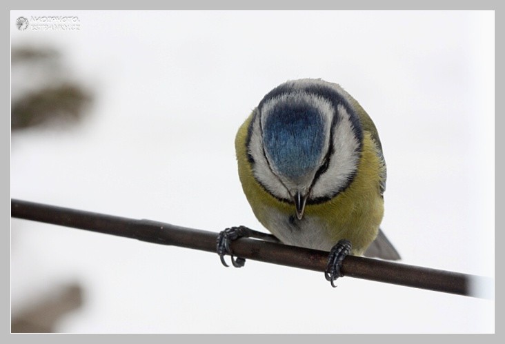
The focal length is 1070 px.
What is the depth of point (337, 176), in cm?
30.8
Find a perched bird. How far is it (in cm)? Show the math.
Location: (312, 174)
Endpoints: (283, 84), (340, 274)
Size in the image = √((340 - 283)² + (274 - 84)²) = 198 px
Real size ≈ 5.8 cm
Distance = focal length · real size / size in the image = 1070 · 5.8 / 198 = 31.3 cm
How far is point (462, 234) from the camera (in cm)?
32.8
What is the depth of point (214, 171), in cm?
36.1
